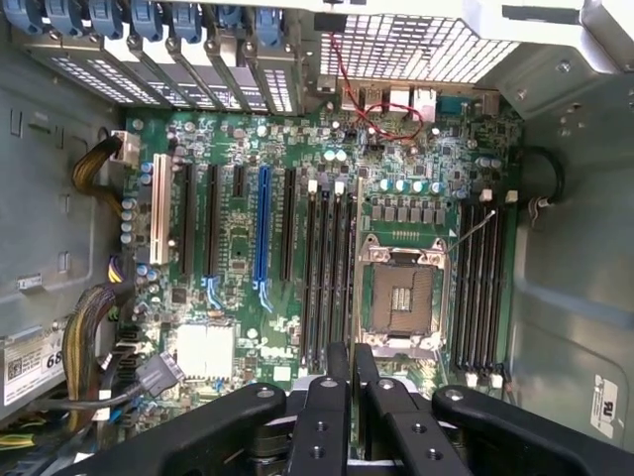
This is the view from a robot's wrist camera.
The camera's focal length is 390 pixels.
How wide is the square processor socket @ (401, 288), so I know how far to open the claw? approximately 1.9 in
